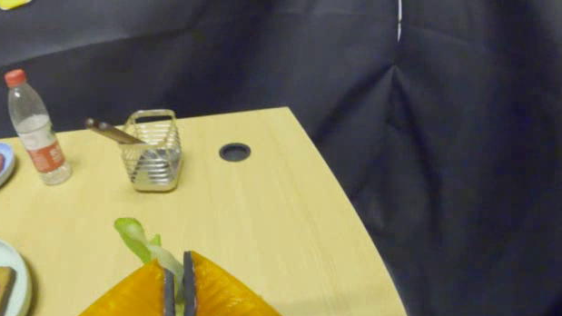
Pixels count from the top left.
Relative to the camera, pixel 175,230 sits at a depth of 36.1 cm.
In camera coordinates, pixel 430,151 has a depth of 72.8 cm.
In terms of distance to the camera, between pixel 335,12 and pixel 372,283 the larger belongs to pixel 335,12.
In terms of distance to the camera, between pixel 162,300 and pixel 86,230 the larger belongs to pixel 86,230.
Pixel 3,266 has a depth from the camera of 21.9 cm.
